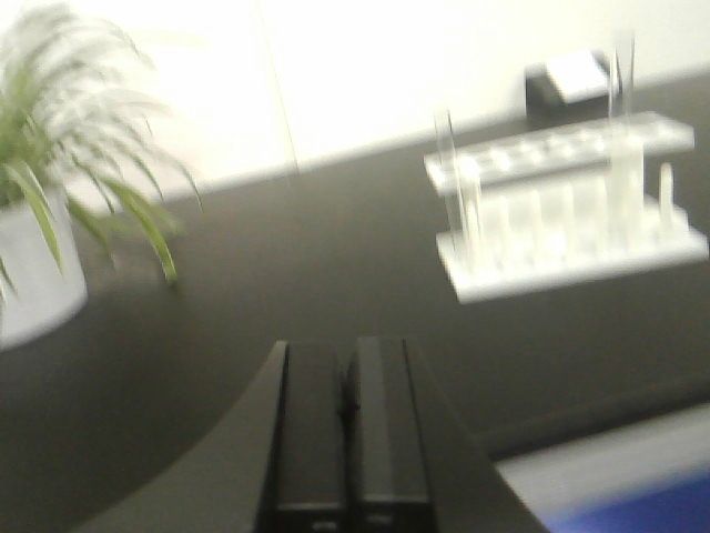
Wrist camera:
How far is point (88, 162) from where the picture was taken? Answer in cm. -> ~63.1 centimeters
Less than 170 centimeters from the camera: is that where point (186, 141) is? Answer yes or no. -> yes
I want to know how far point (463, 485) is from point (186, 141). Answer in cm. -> ~96.0 centimeters
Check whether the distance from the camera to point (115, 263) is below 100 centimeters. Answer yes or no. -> yes
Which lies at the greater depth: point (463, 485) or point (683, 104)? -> point (683, 104)
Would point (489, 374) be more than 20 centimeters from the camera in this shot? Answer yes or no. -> yes
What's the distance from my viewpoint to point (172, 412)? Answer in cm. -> ~40.9 centimeters
